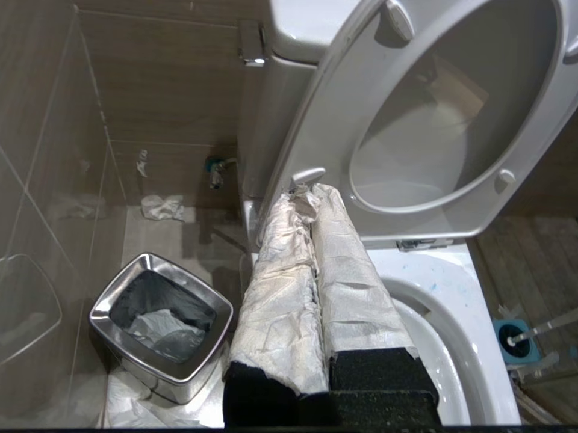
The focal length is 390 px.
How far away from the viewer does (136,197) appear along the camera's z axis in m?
1.064

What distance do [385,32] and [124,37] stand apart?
0.482m

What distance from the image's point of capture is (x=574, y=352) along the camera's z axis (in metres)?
0.828

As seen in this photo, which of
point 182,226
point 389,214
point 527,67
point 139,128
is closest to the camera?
point 527,67

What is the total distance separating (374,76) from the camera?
0.415 m

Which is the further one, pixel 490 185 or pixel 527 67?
pixel 490 185

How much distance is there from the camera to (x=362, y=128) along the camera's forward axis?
0.458m

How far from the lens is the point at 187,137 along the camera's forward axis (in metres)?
0.897

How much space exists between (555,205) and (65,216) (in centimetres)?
136.4

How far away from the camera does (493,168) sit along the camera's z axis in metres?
0.563

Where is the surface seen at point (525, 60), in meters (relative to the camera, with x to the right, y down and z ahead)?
(0.265, -0.175, 0.450)

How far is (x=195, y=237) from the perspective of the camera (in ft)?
3.712

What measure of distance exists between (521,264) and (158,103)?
112.6cm

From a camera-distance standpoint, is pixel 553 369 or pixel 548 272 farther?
pixel 548 272

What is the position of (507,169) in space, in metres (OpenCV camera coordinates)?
(0.313, -0.068, 0.575)

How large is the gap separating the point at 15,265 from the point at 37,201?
0.094 metres

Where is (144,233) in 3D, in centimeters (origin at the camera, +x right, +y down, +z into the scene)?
(-41.8, 5.0, 110.2)

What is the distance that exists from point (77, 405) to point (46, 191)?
1.256ft

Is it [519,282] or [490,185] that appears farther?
[519,282]

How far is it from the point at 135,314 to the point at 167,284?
0.348ft

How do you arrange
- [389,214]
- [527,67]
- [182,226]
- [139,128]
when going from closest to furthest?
[527,67] < [389,214] < [139,128] < [182,226]

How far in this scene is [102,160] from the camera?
2.646 feet

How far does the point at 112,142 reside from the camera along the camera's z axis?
0.869 metres
